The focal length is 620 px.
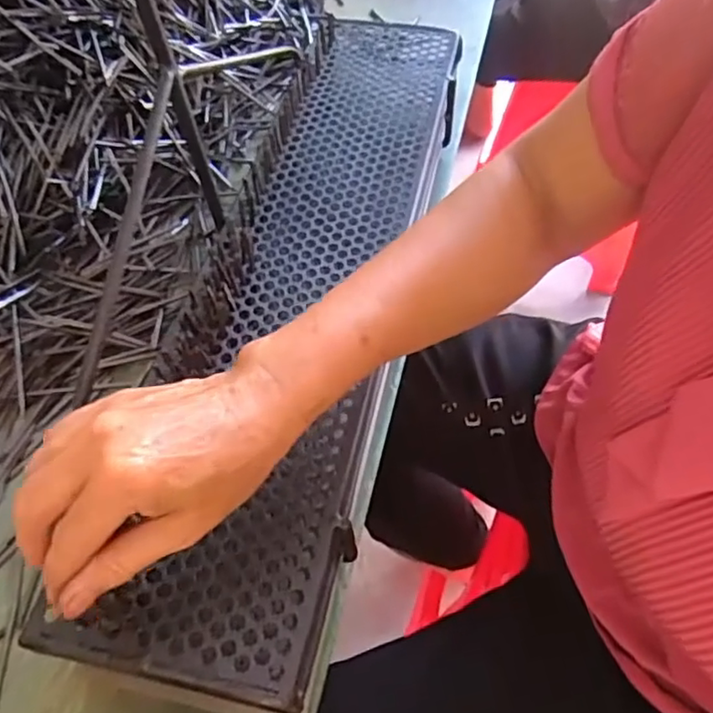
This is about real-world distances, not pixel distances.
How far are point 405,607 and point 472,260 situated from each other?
2.542ft

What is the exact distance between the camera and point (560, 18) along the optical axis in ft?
3.01

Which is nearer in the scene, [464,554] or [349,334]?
[349,334]

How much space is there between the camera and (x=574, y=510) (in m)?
0.42

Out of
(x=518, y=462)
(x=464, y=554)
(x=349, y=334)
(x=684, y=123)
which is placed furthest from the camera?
(x=464, y=554)

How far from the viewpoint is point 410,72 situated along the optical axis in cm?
57.7

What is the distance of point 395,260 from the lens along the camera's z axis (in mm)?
347

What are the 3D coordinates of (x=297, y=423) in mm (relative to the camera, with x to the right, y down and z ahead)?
(-28, 32, 301)

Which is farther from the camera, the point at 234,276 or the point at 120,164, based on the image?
the point at 120,164

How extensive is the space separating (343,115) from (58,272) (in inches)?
11.23

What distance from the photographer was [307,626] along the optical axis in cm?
33.2

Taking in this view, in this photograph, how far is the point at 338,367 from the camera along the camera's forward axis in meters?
0.31

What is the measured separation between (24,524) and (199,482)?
8.2 cm

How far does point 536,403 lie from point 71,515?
35.5 centimetres

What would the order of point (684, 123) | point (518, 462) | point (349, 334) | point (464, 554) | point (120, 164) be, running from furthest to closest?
1. point (464, 554)
2. point (120, 164)
3. point (518, 462)
4. point (349, 334)
5. point (684, 123)

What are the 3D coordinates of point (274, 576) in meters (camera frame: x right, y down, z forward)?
(-0.043, 0.117, 0.341)

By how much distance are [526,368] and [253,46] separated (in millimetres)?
482

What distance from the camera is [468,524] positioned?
0.78 metres

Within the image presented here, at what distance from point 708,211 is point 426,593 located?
71.2 cm

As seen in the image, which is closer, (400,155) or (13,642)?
(13,642)

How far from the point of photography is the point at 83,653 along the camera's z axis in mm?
330

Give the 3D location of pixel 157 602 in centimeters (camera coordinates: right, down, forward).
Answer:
(-10.4, 12.9, 34.0)

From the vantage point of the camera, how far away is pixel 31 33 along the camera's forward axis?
53.7cm
